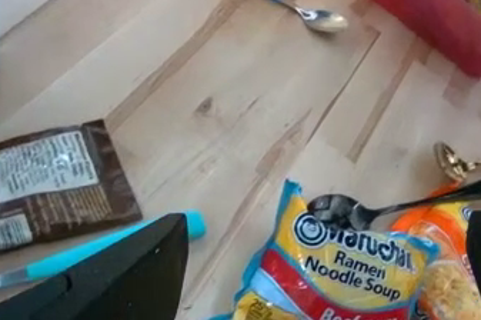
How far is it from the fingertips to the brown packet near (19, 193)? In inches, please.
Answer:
9.3 in
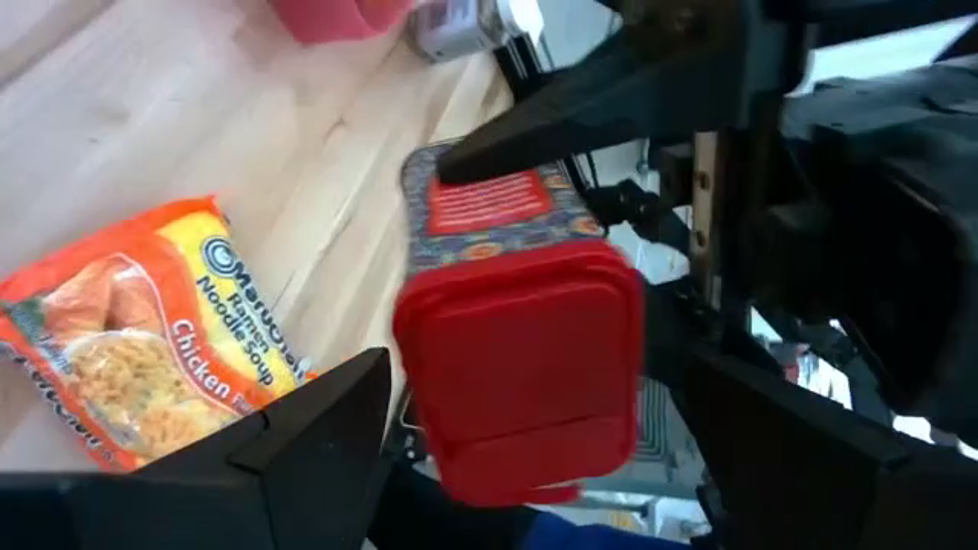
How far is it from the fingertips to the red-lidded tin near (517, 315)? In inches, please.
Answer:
0.8 in
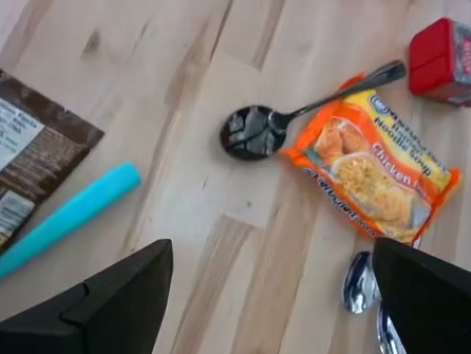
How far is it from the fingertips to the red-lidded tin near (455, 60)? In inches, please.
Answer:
12.3 in
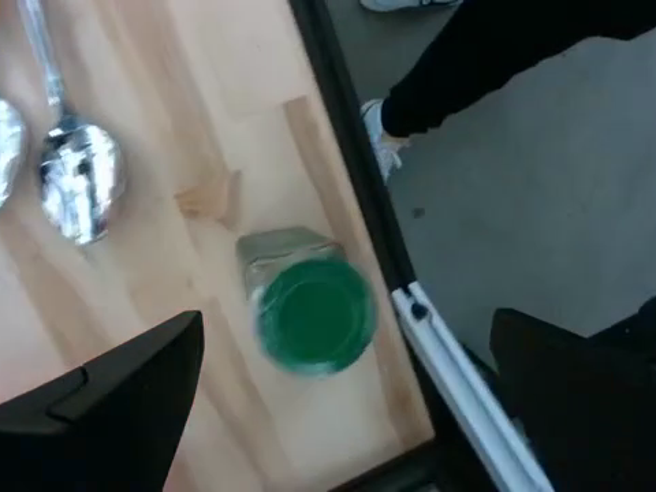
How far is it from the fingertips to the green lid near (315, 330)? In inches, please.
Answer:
1.8 in
